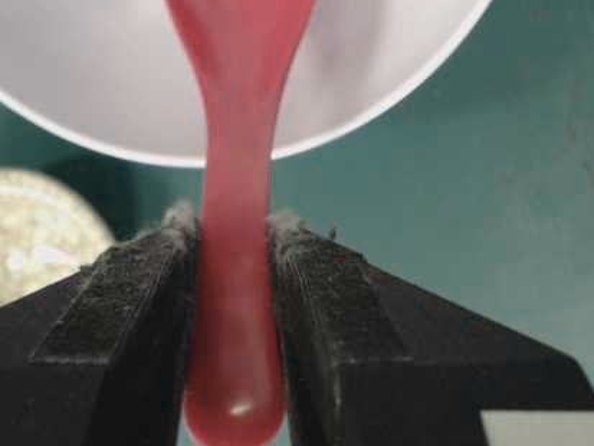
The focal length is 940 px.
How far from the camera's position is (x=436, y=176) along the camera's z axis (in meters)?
0.29

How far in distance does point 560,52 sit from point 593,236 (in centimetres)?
5.9

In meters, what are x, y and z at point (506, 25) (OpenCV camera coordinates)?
(0.062, -0.058, 0.278)

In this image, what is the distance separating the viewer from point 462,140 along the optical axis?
0.952 ft

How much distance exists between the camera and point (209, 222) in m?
0.17

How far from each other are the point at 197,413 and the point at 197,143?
93 mm

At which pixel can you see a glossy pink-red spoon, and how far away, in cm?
[238,66], 17.7 cm

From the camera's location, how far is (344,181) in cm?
29.7

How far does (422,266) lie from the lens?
11.99 inches

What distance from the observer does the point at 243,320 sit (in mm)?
159

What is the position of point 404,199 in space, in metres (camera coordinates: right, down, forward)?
(0.034, -0.008, 0.297)

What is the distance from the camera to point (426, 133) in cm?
29.0

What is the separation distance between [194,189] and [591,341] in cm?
13.8

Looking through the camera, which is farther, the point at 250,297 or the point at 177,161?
the point at 177,161

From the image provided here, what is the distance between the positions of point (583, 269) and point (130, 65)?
15.6 cm

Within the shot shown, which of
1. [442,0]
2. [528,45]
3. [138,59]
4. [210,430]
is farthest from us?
[528,45]

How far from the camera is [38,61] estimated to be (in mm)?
235

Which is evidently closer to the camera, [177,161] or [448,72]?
[177,161]
